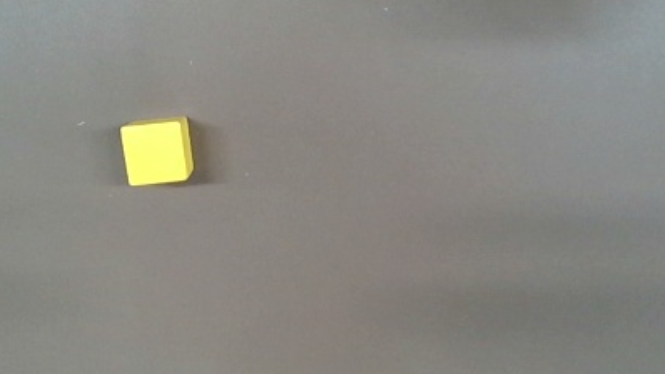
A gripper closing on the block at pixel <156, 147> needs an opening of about 2.1 in.
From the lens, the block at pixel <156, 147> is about 20.1 in away.
